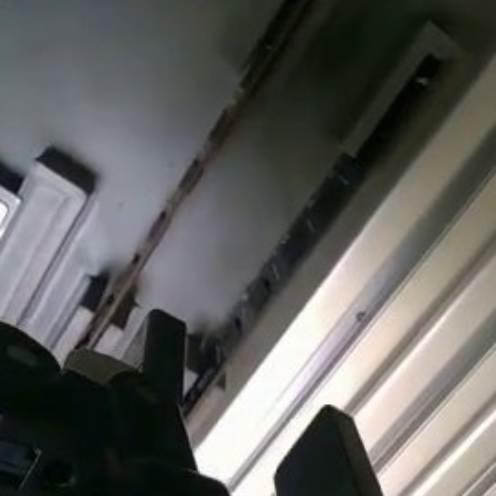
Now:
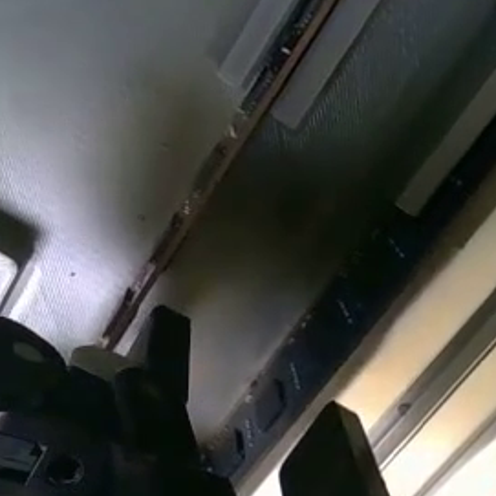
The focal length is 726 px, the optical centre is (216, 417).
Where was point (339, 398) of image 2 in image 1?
[311, 300]
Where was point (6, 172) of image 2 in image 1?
[78, 131]
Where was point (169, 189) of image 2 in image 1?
[189, 143]
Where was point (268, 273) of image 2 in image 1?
[258, 204]
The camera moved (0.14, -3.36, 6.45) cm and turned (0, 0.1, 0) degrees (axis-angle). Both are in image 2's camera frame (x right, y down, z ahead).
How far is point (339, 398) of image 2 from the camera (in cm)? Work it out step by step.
Same point in image 1: (311, 300)
Lens distortion: small
With the camera's turn undone = (311, 300) rotated by (0, -0.1, 0) degrees = (310, 300)
Shift in y = 300 - 398 = -98 px
Pixels from centre = 300 - 417 = -117 px
Depth = (focal length * move down - pixels from centre * move ahead) / shift = (726 * (-3.36) - (-117) * 6.45) / (-98) = (-2439.36 - (-754.65)) / (-98) = -1684.71 / (-98) = 17.2 cm
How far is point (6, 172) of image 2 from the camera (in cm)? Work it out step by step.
Same point in image 1: (78, 131)
Lens distortion: small
With the camera's turn undone = (78, 131) rotated by (0, -0.1, 0) degrees = (77, 131)
Shift in x = 77 - 6 = 71 px
Pixels from centre = 77 - 216 = -139 px
Depth = (focal length * move right - pixels from centre * move ahead) / shift = (726 * 0.14 - (-139) * 6.45) / 71 = (101.64 - (-896.55)) / 71 = 998.19 / 71 = 14.1 cm
